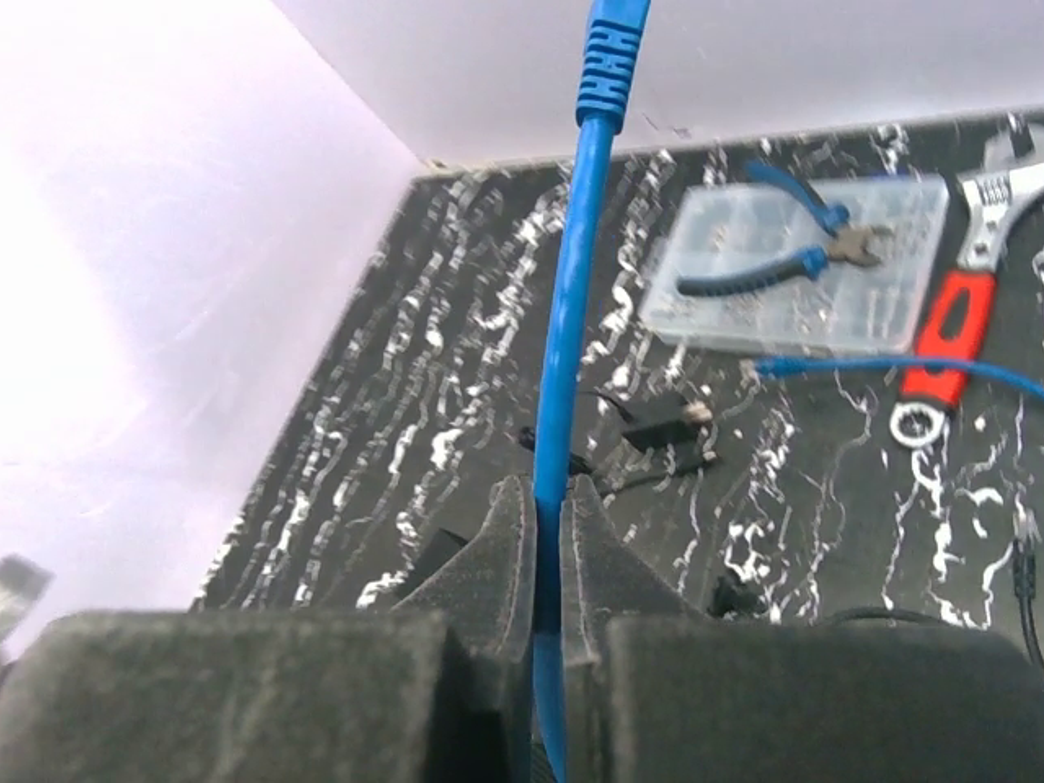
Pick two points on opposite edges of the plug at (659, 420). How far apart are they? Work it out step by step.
Actual size: about 6.6 cm
Endpoints: (624, 429), (710, 409)
Apparent size = sqrt((710 - 624)^2 + (429 - 409)^2) = 88 px
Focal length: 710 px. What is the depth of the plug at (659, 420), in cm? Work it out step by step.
Distance from the camera = focal length * actual size / apparent size = 710 * 6.6 / 88 = 53.2 cm
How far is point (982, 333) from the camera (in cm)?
46.1
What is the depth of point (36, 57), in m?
0.618
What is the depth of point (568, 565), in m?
0.096
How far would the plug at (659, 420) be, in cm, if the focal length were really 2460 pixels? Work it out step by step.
Distance from the camera = focal length * actual size / apparent size = 2460 * 6.6 / 88 = 184.5 cm
